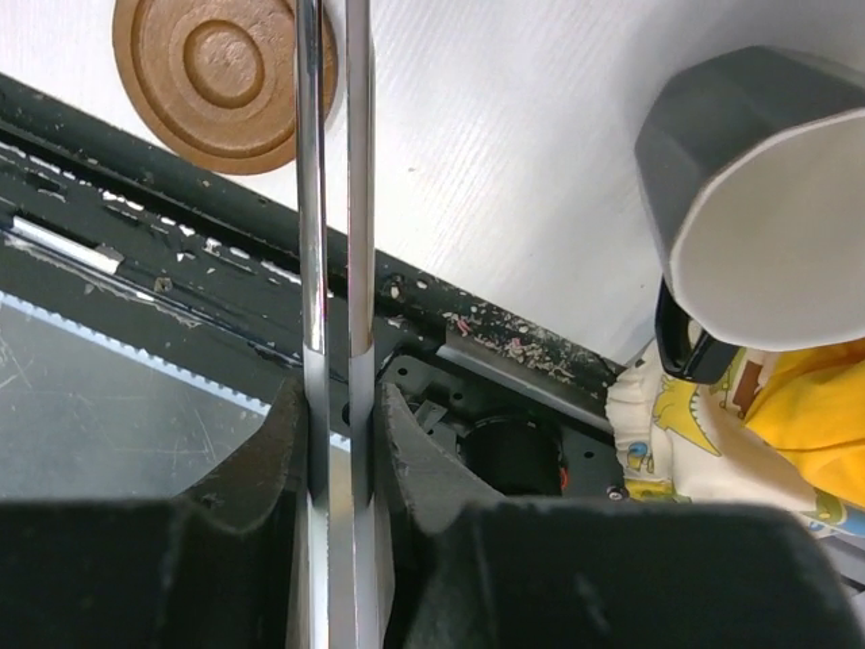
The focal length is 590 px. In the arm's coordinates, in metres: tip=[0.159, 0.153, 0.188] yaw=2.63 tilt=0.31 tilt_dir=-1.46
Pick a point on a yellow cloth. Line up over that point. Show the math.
Yellow cloth: pixel (837, 413)
Spot straight below the gripper: (414, 146)
Offset right in the image ≈ 0.178 m
Offset up in the image ≈ -0.058 m
Image right, in the arm's axes = (cos(yaw), sin(yaw)) = (cos(2.63), sin(2.63)) = (-0.872, 0.490)
Image up, in the arm's axes = (-sin(yaw), cos(yaw)) = (-0.490, -0.872)
Move = offset right × image right + offset up × image up = 0.178 × (-0.872, 0.490) + (-0.058) × (-0.490, -0.872) = (-0.127, 0.138) m
Goal = tip + move = (0.159, 0.153) + (-0.127, 0.138) = (0.032, 0.291) m
Length of the move = √((-0.127)² + 0.138²) = 0.188 m
Lined up already (within 0.02 m)? 0.188 ≥ 0.02, so no
